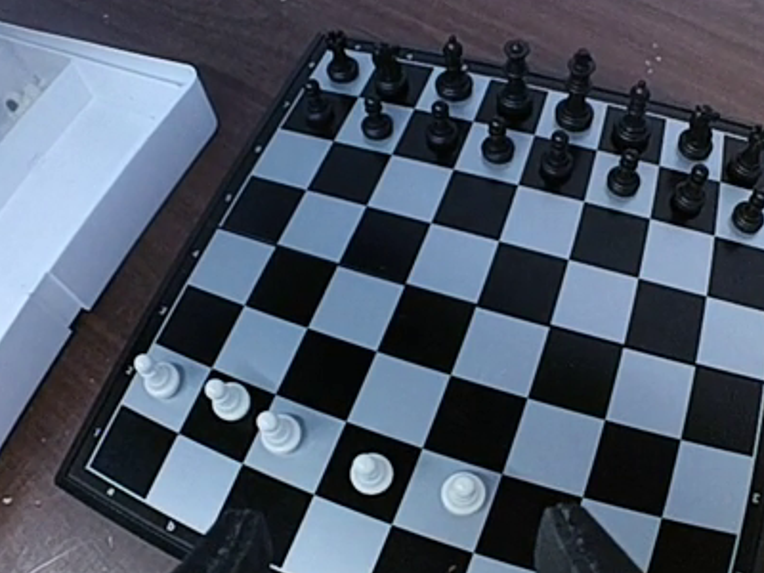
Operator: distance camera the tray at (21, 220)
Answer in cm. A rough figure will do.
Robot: 34
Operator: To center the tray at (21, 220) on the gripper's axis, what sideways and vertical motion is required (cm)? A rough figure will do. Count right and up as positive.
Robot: (-22, -6)
